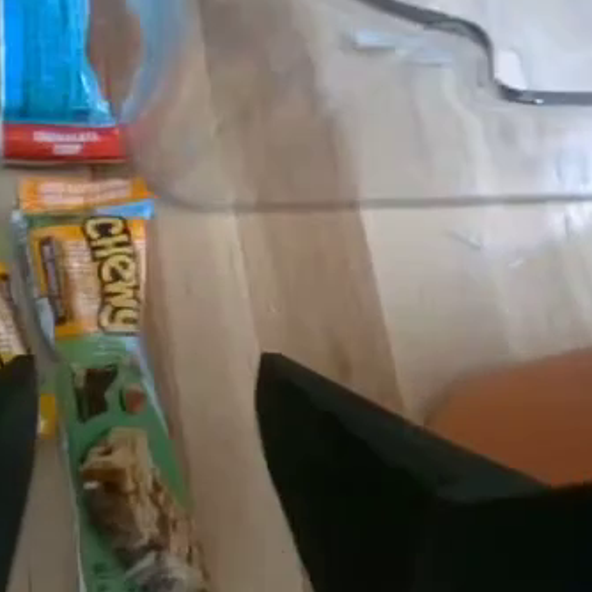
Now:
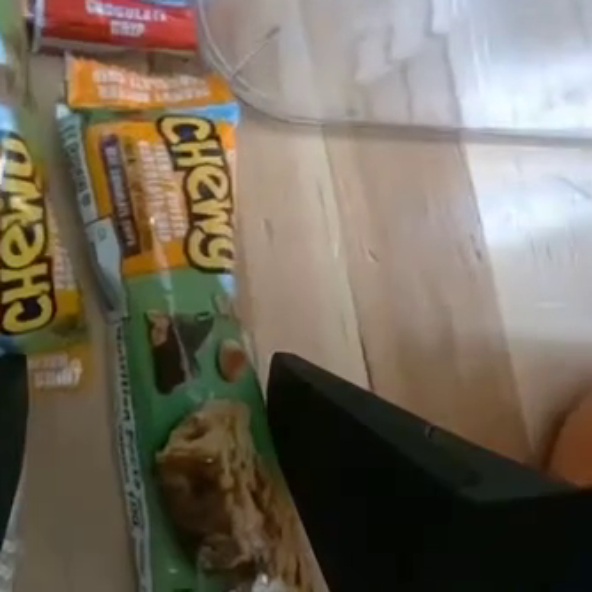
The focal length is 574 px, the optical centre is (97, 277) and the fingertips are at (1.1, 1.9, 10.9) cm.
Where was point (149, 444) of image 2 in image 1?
[75, 459]
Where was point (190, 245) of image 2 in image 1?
[101, 316]
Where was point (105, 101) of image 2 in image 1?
[48, 207]
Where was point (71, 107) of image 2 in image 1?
[22, 213]
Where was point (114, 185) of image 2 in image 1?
[48, 273]
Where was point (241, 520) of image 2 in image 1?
[141, 514]
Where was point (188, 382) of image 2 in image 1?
[100, 414]
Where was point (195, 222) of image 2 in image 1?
[106, 298]
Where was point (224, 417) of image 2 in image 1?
[126, 439]
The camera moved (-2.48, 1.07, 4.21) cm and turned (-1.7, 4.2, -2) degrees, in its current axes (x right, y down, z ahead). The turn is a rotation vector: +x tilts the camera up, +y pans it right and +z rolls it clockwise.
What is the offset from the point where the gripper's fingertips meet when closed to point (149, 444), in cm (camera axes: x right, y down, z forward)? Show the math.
Match in image 1: (75, 459)
Lens distortion: small
Corrected for the turn = (75, 459) rotated by (1.7, -4.2, 2) degrees = (27, 440)
Disparity in x = 27 - 149 = -122 px
Pixels from centre = 27 - 97 = -70 px
Depth = (focal length * move right - pixels from centre * move ahead) / disparity = (574 * (-2.48) - (-70) * 4.21) / (-122) = (-1423.52 - (-294.7)) / (-122) = -1128.82 / (-122) = 9.3 cm
Right of the camera = (x - centre x) * depth / focal length = (149 - 97) * 9.3 / 574 = 0.8 cm
Down from the camera = (y - centre y) * depth / focal length = (444 - 277) * 9.3 / 574 = 2.7 cm
Offset = (right, down, depth) - fingertips = (0.8, 2.7, 9.3) - (1.1, 1.9, 10.9) = (-0.3, 0.8, -1.6) cm
If I closed now, would that point be between the fingertips? yes
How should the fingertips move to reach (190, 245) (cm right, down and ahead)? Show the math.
Match in image 1: (101, 316)
Lens distortion: small
Corrected for the turn = (101, 316) rotated by (1.7, -4.2, 2) degrees = (58, 298)
Disparity in x = 58 - 190 = -132 px
Pixels from centre = 58 - 97 = -39 px
Depth = (focal length * move right - pixels from centre * move ahead) / disparity = (574 * (-2.48) - (-39) * 4.21) / (-132) = (-1423.52 - (-164.19)) / (-132) = -1259.33 / (-132) = 9.5 cm
Right of the camera = (x - centre x) * depth / focal length = (190 - 97) * 9.5 / 574 = 1.5 cm
Down from the camera = (y - centre y) * depth / focal length = (245 - 277) * 9.5 / 574 = -0.5 cm
Offset = (right, down, depth) - fingertips = (1.5, -0.5, 9.5) - (1.1, 1.9, 10.9) = (0.4, -2.4, -1.4) cm
If I closed now, would that point be between the fingertips? no
